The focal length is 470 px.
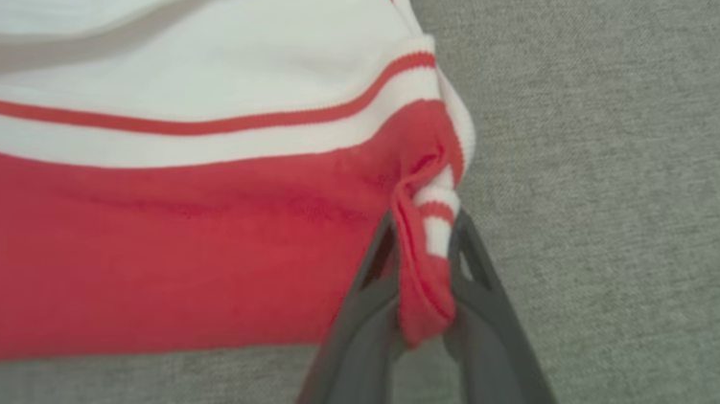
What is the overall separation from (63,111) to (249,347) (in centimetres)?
7.9

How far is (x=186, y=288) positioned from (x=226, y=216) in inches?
0.73

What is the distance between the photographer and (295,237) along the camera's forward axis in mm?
116

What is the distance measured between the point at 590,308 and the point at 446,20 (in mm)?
90

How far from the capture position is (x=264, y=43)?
0.423 feet

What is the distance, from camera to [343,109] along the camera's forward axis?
122 mm

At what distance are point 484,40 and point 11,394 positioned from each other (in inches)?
5.79

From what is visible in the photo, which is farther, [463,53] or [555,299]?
[463,53]

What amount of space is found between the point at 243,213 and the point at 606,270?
0.09 meters

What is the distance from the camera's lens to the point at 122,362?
0.366 feet

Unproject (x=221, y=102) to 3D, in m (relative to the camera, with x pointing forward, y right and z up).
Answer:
(0.127, -0.036, 0.026)

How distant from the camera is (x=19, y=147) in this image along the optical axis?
0.414ft

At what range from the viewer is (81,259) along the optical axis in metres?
0.12

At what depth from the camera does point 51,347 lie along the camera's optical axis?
0.372 ft

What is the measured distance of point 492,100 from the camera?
0.13 metres

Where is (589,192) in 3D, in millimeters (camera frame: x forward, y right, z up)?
(115, 58, 2)

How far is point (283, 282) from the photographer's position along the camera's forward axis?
0.366ft

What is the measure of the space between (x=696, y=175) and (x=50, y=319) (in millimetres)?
161

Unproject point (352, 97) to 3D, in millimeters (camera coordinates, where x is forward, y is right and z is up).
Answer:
(122, -2, 27)

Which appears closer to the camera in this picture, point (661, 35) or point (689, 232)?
point (689, 232)
